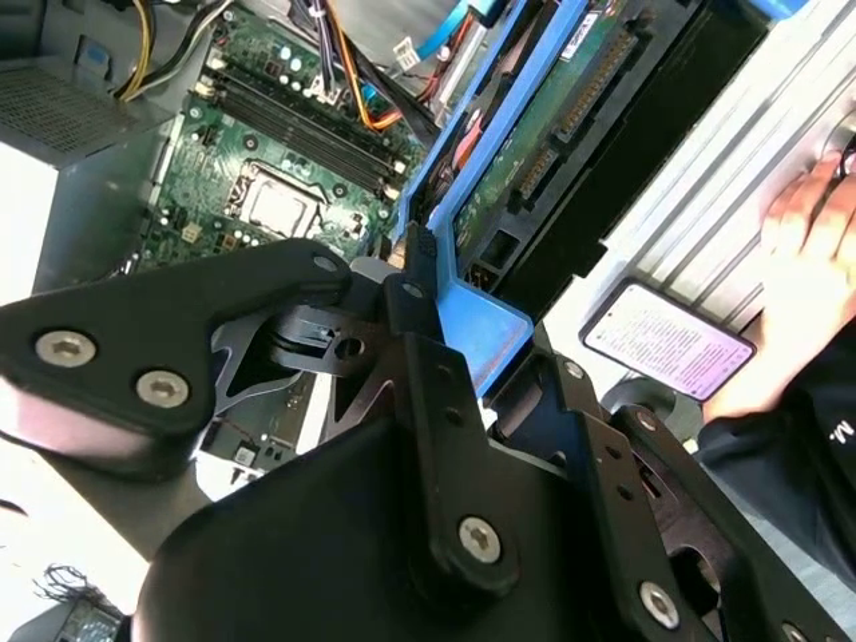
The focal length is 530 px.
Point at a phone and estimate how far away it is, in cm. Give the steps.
Location: (649, 333)
Edge pixels: (649, 376), (686, 308)
Size in pixels = √((686 − 649)² + (376 − 308)²) = 77 px
Real size ≈ 7.7 cm
Distance = focal length × real size / size in pixels = 530 × 7.7 / 77 = 53.0 cm
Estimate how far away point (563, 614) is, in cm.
6.7
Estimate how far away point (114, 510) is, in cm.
6.1
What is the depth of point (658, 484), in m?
0.107
